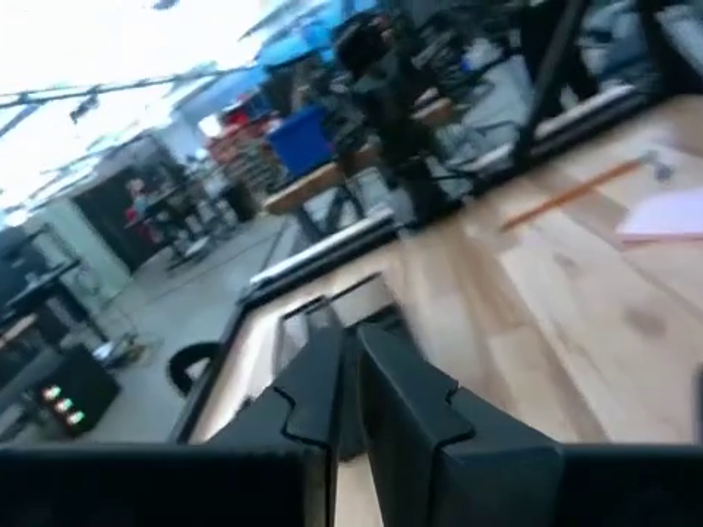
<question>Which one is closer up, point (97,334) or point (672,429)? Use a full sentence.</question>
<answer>Out of point (97,334) and point (672,429), closest to the camera is point (672,429).</answer>
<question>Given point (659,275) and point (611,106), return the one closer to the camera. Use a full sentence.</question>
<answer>Of point (659,275) and point (611,106), the lower depth value goes to point (659,275).</answer>
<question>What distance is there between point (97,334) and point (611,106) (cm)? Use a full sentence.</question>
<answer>The 3D distance between point (97,334) and point (611,106) comes to 455 cm.</answer>
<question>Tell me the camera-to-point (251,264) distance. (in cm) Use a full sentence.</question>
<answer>The distance from the camera to point (251,264) is 422 cm.</answer>
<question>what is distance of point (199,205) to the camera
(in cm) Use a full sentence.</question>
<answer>From the lens, point (199,205) is about 542 cm away.</answer>
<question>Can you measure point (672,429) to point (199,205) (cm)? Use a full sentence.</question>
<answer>In the real scene, point (672,429) and point (199,205) are separated by 555 cm, point to point.</answer>
